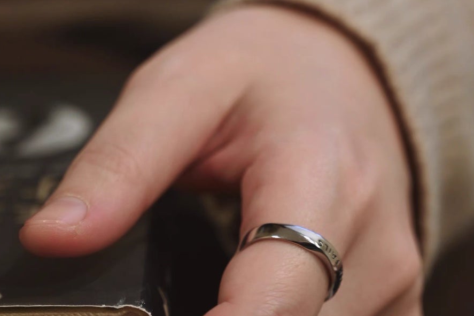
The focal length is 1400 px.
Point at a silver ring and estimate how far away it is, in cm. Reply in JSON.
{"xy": [303, 243], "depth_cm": 28.6}
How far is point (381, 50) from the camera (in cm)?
35.6
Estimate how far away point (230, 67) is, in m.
0.33
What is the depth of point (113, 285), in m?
0.28
